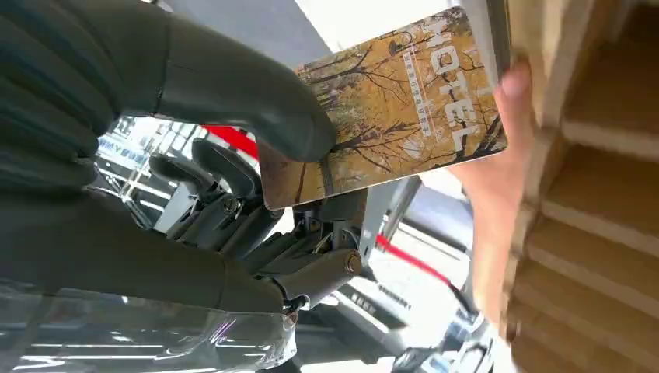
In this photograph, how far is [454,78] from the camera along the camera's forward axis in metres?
0.11

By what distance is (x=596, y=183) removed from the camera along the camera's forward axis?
0.08 meters

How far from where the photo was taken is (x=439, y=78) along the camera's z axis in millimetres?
109

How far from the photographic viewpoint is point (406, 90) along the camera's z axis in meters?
0.11

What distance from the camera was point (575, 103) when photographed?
0.227 feet

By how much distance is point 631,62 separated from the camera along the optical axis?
65 millimetres

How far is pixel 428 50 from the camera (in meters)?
0.11

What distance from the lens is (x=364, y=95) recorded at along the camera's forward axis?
4.65 inches

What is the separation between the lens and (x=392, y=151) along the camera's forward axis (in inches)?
4.45
